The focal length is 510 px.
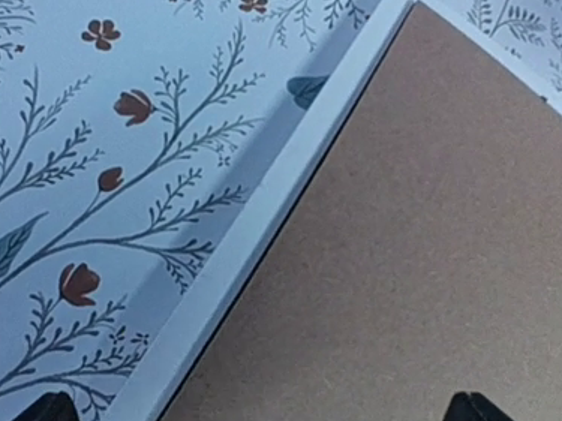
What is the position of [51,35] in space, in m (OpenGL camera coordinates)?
(-0.099, 0.075, -0.196)

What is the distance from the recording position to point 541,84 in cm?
24.7

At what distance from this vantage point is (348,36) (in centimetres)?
23.9

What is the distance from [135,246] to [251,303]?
4.7 cm

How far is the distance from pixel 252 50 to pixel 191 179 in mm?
69

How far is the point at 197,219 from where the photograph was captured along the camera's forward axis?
19.0 cm

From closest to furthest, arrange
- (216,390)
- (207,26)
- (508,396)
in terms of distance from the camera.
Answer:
(216,390) < (508,396) < (207,26)

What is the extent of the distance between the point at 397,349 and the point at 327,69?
12.8 cm

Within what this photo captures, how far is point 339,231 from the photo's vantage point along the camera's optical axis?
18.8 cm

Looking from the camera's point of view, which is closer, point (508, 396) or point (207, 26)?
point (508, 396)

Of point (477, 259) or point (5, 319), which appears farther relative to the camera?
point (477, 259)

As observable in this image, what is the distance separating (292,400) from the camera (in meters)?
0.163

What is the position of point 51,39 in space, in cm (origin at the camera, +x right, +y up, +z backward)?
(-9.9, 7.2, -19.5)

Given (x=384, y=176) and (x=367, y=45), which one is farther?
(x=367, y=45)

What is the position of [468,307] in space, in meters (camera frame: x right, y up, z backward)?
(0.075, -0.040, -0.194)

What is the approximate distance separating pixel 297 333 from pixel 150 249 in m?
0.061

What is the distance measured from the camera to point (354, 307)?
180 millimetres

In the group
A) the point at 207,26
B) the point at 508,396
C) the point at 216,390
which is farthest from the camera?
the point at 207,26

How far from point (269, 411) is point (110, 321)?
0.063m

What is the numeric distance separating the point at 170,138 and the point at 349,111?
74 millimetres

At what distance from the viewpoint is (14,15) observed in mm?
194

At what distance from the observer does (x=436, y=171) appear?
0.687 feet

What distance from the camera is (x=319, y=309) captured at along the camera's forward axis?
177 mm
